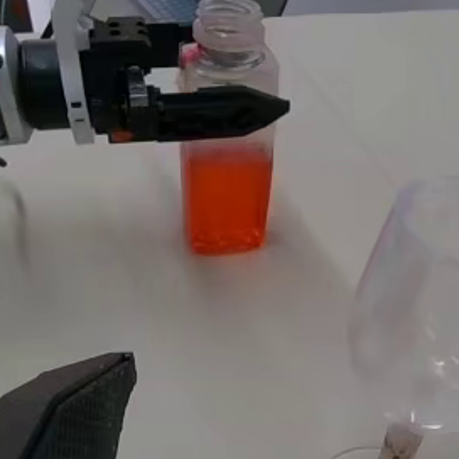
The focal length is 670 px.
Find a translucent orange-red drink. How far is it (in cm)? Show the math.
Pixel: (226, 179)
Edge pixels: (184, 199), (269, 199)
Size in the image = 269 − 184 = 85 px
Actual size ≈ 5.3 cm
Depth = focal length × actual size ÷ size in the image = 670 × 5.3 ÷ 85 = 41.8 cm
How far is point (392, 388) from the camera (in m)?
0.236
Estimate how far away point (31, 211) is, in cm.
46.1
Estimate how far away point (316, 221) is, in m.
0.485
